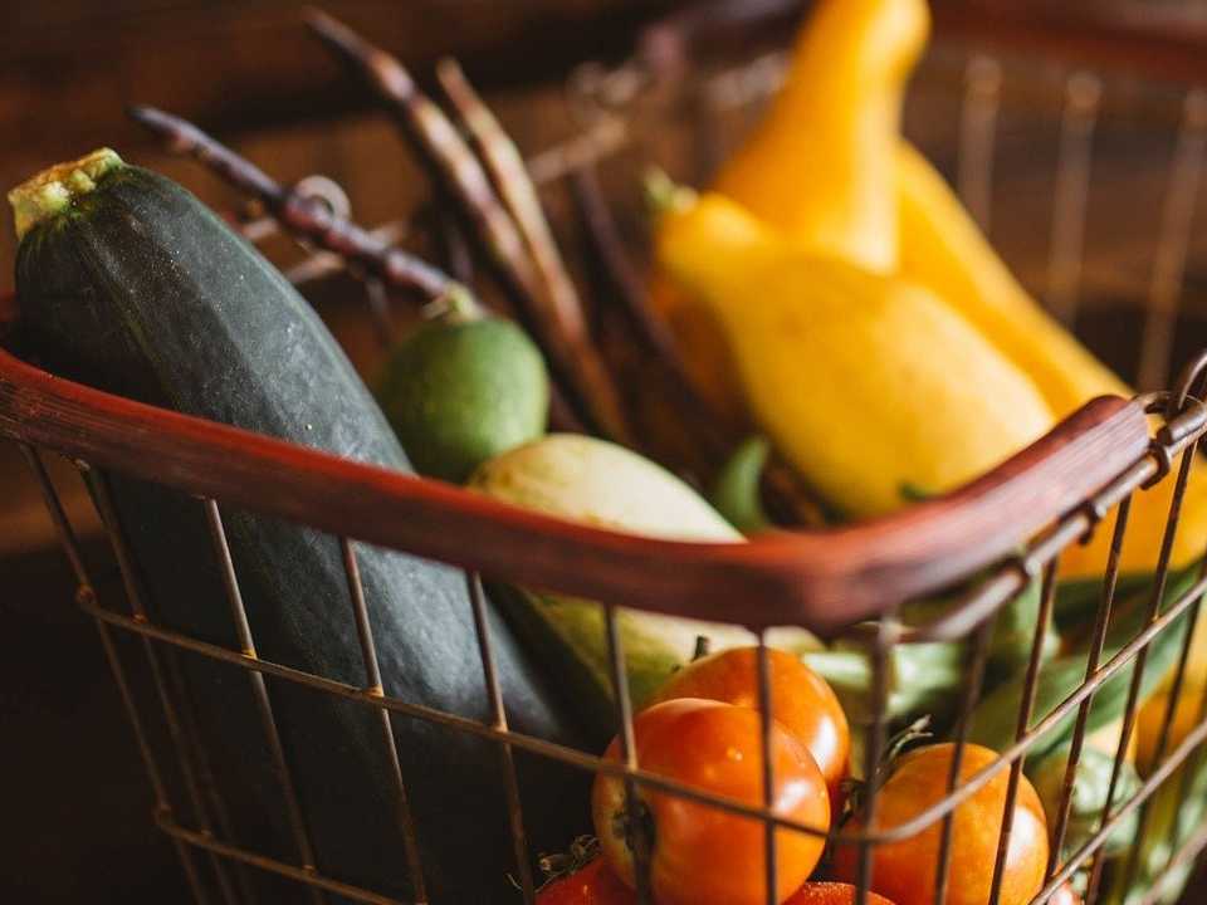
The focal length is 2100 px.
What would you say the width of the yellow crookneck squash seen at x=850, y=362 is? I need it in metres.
Something like 0.073 metres.

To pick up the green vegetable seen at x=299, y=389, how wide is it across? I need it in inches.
Probably around 2.9 inches.

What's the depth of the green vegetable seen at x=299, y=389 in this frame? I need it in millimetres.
I'd say 542 millimetres.

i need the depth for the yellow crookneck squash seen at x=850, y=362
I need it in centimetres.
71.3 centimetres from the camera.

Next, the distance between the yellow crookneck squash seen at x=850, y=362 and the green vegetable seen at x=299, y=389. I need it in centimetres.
About 22.5 centimetres.

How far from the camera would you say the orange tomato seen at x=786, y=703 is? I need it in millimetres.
It's roughly 522 millimetres from the lens.

